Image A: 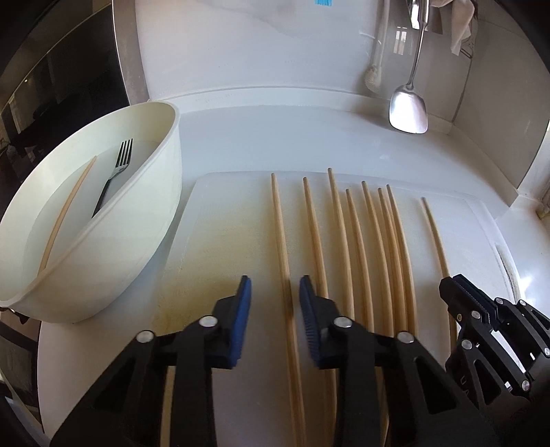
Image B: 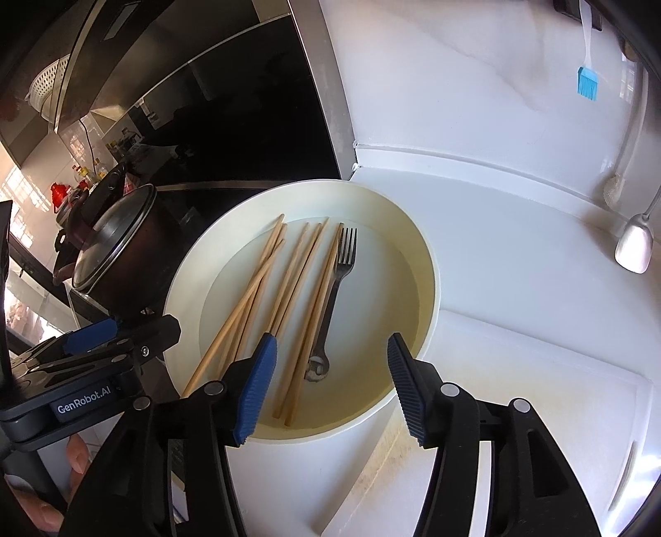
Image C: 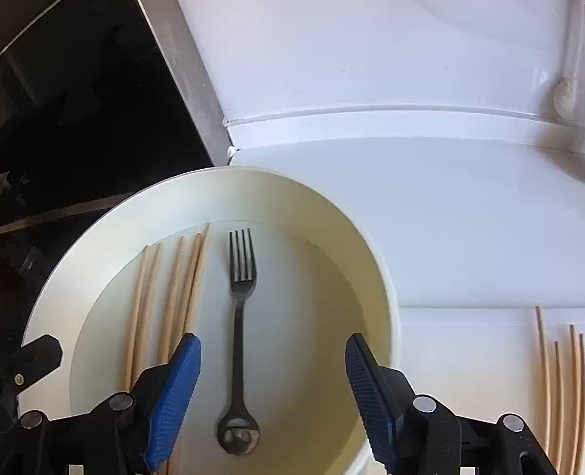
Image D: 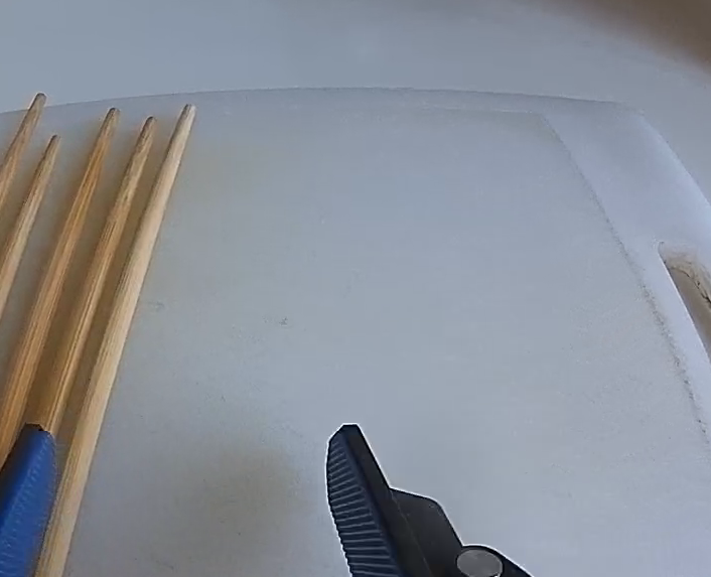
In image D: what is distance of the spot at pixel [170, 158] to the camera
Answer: about 19 cm
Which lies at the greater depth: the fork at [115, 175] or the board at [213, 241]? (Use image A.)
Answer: the fork
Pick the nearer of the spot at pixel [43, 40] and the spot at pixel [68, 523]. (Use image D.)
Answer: the spot at pixel [68, 523]
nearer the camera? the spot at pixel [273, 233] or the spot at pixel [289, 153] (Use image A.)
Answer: the spot at pixel [273, 233]
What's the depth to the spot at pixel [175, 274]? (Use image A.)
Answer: about 13 cm
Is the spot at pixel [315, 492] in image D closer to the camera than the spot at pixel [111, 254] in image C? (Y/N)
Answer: Y
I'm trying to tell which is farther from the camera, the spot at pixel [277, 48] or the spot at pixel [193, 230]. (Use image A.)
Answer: the spot at pixel [277, 48]
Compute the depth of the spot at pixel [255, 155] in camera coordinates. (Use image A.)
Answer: about 24 cm
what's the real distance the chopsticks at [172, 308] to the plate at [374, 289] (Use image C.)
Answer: about 16 cm
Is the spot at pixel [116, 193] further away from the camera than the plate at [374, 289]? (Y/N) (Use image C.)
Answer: Y
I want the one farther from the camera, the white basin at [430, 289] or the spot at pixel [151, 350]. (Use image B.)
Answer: the white basin at [430, 289]
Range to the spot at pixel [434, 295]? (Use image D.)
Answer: about 17 cm
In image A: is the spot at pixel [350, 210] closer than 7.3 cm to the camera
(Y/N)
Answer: N
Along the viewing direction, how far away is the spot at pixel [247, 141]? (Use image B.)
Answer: about 38 cm
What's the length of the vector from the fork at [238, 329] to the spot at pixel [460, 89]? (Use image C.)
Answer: about 36 cm
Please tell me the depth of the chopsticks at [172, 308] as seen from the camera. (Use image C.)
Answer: about 24 cm
